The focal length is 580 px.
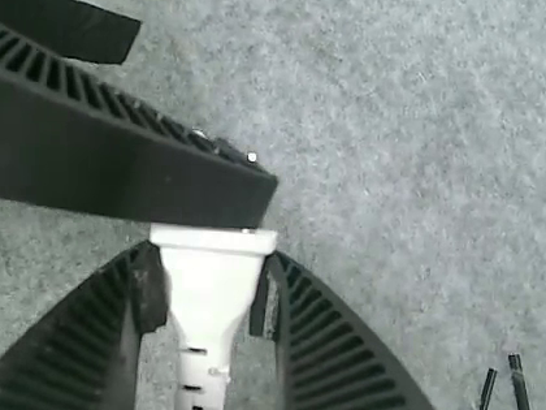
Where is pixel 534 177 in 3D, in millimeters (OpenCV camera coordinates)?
(147, -16, 338)

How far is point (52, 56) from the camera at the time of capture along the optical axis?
93 millimetres

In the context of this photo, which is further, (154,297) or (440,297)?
(440,297)

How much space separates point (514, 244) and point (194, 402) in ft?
0.806

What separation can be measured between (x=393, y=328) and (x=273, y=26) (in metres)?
0.160

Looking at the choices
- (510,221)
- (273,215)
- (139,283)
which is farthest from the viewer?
(510,221)

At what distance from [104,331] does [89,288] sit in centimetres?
1.2

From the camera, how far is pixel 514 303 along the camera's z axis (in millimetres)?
316

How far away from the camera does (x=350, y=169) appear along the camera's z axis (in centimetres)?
29.6

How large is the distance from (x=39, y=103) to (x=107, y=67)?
0.622 feet

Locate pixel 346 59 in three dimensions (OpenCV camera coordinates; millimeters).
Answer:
(39, -77, 308)

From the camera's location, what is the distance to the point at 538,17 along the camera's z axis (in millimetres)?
365

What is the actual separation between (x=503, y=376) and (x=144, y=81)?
0.747 feet

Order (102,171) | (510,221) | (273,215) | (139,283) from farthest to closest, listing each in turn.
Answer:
(510,221) > (273,215) > (139,283) > (102,171)

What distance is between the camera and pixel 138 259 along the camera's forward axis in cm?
11.9

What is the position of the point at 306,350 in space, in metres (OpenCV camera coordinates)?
(0.005, 0.024, 0.101)

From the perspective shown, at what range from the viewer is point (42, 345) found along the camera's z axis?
9.4 centimetres

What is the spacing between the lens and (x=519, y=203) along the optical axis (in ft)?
1.085

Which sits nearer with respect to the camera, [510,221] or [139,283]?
[139,283]

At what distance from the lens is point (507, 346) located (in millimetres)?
309

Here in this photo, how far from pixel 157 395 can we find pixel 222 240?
14.6cm

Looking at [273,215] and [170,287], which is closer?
[170,287]

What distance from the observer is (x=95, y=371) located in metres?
0.093
